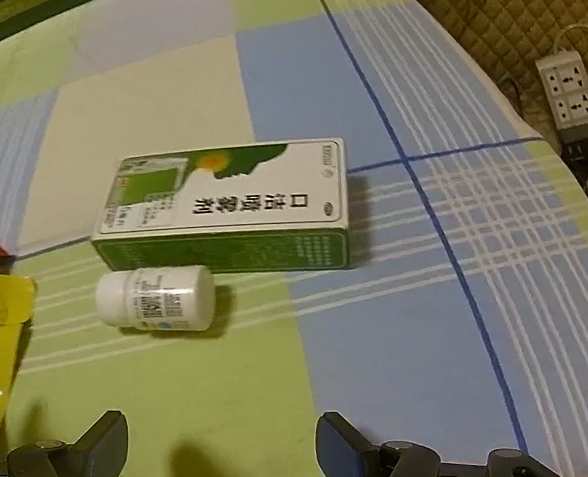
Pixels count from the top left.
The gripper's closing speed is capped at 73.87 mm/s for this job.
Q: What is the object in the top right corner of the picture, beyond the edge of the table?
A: It looks like a white power strip with sockets.
Q: How far does the white bottle @ [157, 300] lie from the point of view of this shot?
A: About 7.6 inches.
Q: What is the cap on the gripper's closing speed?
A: 73.87 mm/s
Q: How far off is the white bottle @ [157, 300] from the spot at pixel [128, 10]?
A: Just about 13.7 inches.
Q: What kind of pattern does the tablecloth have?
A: A plaid pattern of coloured checks and stripes
Q: At what distance from the camera does the spot at pixel [586, 407] appear?
A: I'd say 6.6 inches.
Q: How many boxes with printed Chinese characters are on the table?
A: There is one box with Chinese characters.
